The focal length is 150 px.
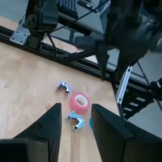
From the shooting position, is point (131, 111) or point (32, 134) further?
point (131, 111)

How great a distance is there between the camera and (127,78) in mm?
589

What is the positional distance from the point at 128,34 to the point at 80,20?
564mm

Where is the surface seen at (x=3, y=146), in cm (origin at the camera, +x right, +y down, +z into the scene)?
(-1.9, 1.6, 3.4)

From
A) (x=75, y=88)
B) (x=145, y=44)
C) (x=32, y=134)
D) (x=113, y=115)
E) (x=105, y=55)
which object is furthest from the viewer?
(x=75, y=88)

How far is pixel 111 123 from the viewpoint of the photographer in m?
0.076

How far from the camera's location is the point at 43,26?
18.06 inches

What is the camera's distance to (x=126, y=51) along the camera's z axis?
30.1cm

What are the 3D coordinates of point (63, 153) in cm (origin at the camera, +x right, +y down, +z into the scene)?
(-4.2, 17.0, 33.4)

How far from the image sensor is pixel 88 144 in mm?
385

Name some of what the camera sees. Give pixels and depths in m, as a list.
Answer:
- loose red tape roll (79, 102): 0.454 m

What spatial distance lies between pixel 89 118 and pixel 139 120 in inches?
67.36

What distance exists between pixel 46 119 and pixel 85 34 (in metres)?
0.801

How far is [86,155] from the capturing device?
0.361 meters

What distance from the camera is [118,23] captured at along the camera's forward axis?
0.282 m

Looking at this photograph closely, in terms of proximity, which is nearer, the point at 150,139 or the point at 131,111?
the point at 150,139

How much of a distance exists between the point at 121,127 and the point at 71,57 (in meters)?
0.497

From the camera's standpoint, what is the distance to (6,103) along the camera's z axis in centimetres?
34.8
